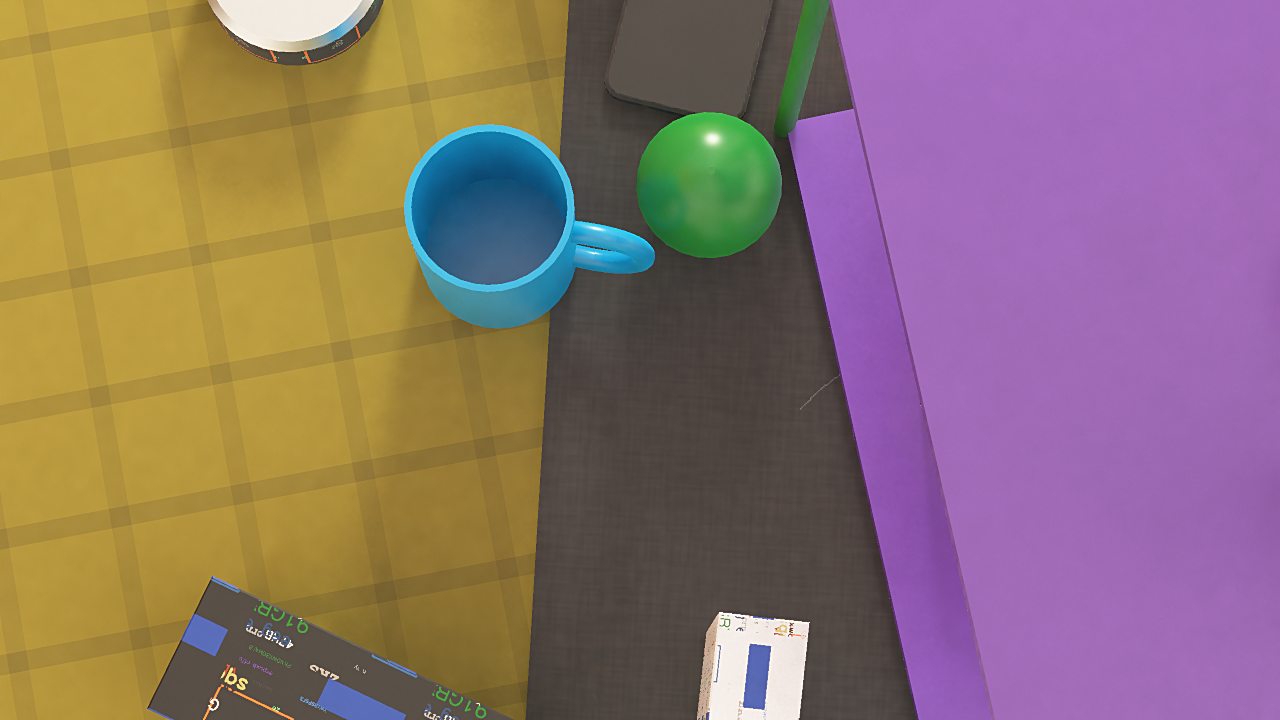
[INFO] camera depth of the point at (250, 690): 128 cm.
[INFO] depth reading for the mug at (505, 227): 140 cm.
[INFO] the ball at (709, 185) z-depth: 134 cm.
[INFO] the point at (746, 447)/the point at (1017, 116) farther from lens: The point at (746, 447).
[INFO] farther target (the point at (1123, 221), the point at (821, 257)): The point at (821, 257).
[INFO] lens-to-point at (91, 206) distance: 141 cm.
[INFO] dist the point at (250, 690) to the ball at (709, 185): 30 cm.
